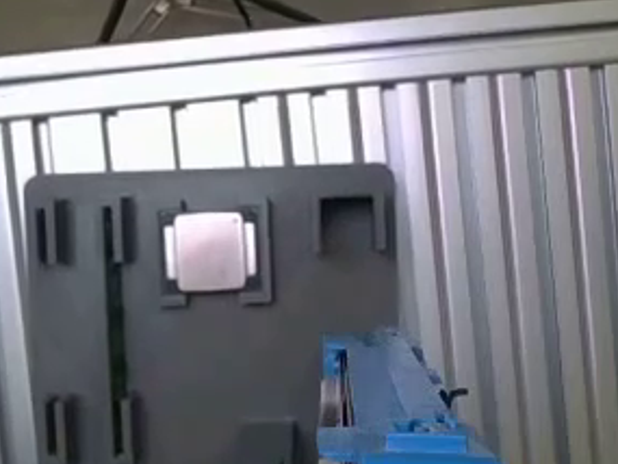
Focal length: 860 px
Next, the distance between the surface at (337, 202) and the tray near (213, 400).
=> about 13.0 cm
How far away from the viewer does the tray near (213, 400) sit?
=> about 47.9 cm
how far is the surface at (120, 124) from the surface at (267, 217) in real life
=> about 10.0 cm
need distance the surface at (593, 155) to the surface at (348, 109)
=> about 14.2 cm
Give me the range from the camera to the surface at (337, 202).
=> about 47.8 cm
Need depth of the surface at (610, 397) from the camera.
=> about 48.4 cm
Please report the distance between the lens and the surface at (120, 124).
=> about 48.7 cm
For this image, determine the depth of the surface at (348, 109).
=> about 48.8 cm
